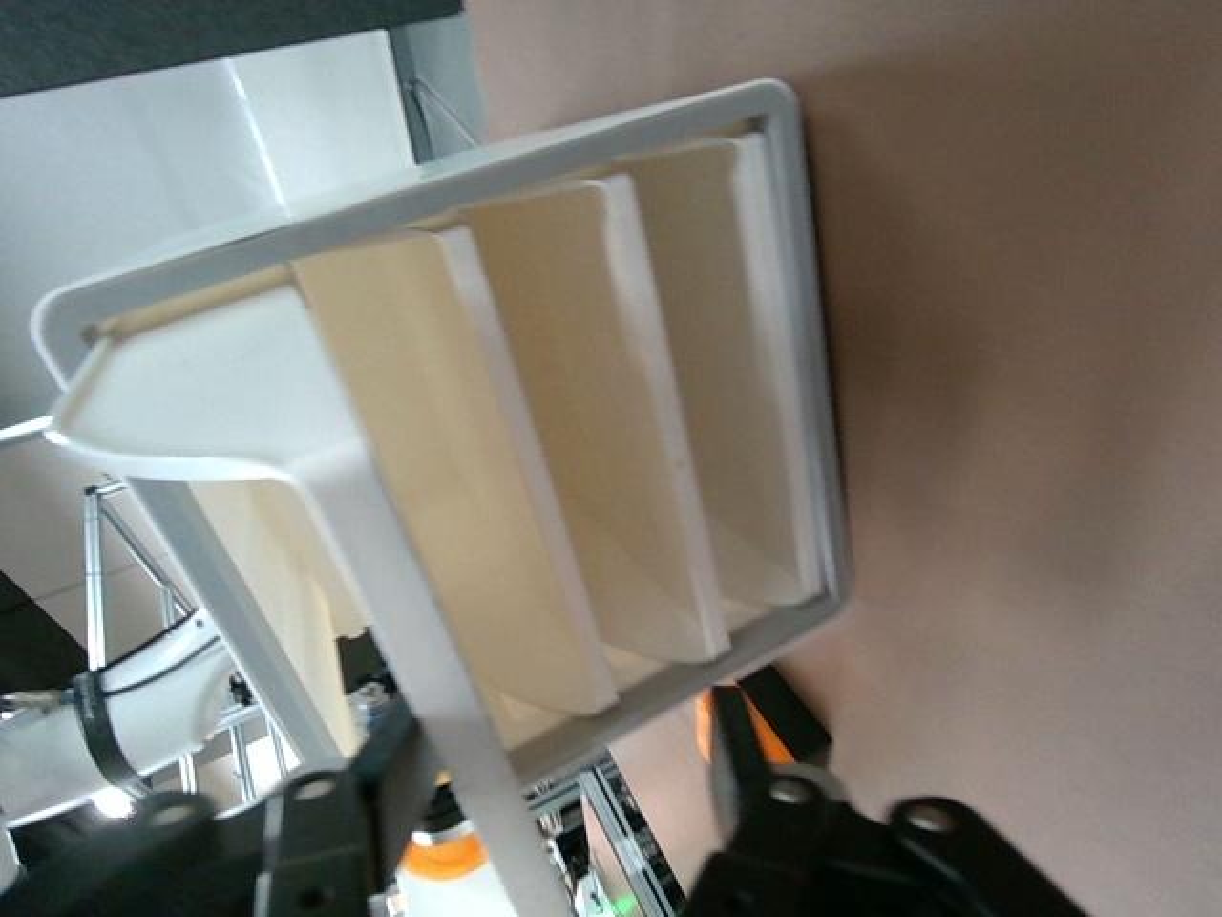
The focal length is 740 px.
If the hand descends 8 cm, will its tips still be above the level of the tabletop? Yes.
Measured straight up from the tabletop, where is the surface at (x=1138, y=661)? Around 0.0 cm.
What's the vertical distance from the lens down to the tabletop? Around 22.1 cm.
